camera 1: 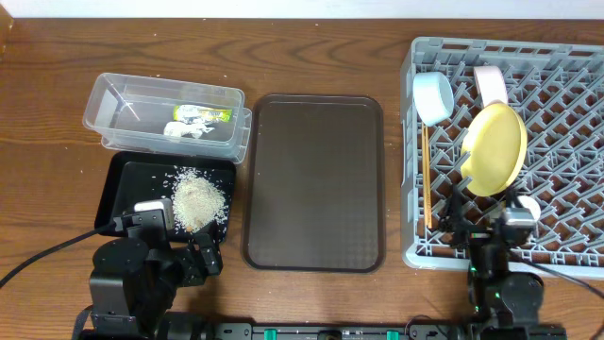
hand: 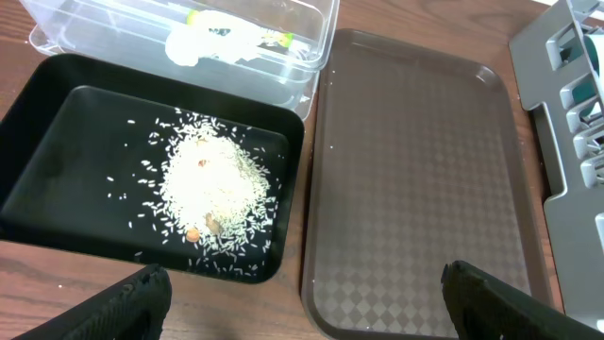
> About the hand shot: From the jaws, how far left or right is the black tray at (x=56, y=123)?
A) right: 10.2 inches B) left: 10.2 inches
B
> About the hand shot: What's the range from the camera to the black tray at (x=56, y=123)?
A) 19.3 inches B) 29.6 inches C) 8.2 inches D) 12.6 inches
D
